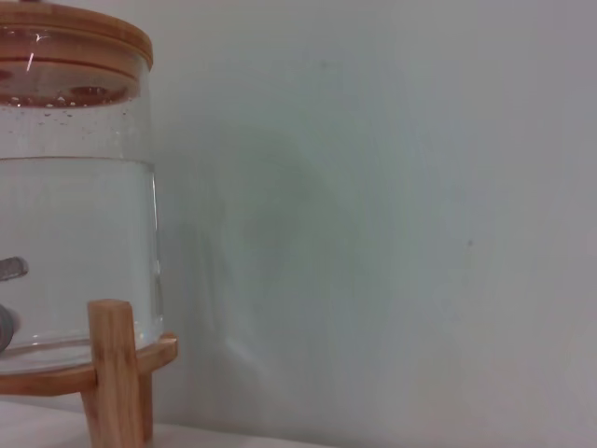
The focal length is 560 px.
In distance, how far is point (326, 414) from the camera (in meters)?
0.481

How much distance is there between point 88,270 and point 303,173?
192 mm

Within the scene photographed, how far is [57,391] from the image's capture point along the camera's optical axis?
1.106 ft

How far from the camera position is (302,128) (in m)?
0.474

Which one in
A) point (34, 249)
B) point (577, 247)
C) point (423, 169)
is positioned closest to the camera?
point (34, 249)

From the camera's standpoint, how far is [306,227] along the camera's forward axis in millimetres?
478

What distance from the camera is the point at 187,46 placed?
0.522m

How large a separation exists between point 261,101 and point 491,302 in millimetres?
250

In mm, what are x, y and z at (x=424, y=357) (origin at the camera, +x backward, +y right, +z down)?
(-441, 93, 101)

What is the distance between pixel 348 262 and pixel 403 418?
131 mm

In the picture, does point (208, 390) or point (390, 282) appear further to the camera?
point (208, 390)

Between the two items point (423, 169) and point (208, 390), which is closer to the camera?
point (423, 169)

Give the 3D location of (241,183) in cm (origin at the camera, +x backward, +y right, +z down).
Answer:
(-50.4, -5.7, -3.9)

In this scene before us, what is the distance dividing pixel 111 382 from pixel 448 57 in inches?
12.58

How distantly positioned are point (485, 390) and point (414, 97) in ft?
0.742

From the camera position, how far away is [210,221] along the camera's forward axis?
521 mm

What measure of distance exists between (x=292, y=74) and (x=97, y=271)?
0.227 m

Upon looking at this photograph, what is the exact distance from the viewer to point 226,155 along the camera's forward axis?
0.509 m

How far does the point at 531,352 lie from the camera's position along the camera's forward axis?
1.336 feet

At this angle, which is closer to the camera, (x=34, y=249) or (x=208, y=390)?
(x=34, y=249)

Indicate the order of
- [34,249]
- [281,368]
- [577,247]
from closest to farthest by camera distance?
[34,249] → [577,247] → [281,368]

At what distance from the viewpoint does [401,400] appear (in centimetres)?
45.2

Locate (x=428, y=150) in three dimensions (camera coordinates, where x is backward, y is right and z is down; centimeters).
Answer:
(-42.9, 9.4, -5.8)
